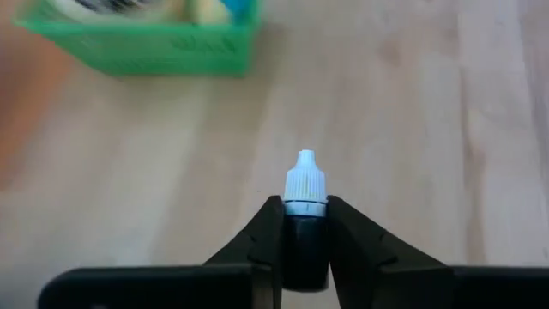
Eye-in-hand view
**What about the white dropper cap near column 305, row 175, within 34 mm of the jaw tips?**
Yes.

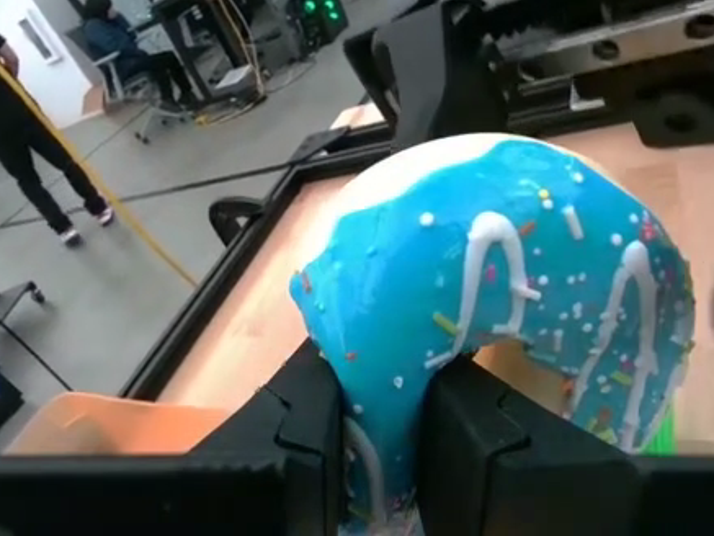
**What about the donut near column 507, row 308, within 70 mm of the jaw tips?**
Yes.

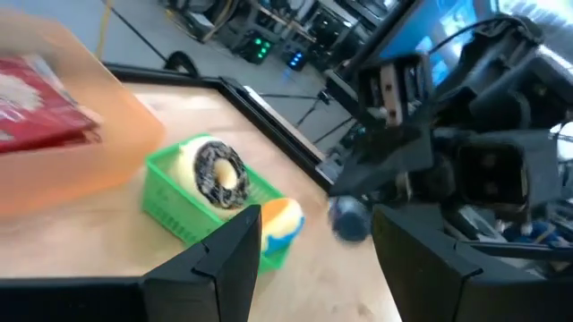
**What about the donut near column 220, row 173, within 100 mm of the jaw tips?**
No.

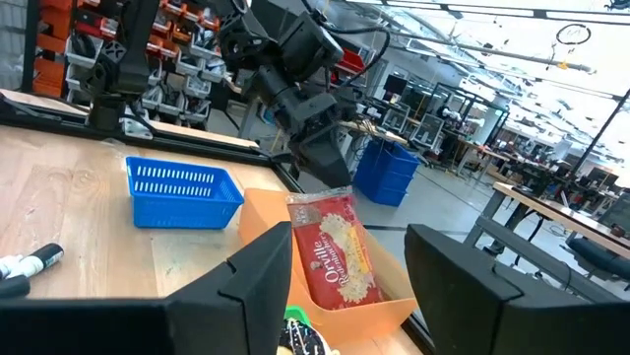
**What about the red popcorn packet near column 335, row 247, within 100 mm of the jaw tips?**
No.

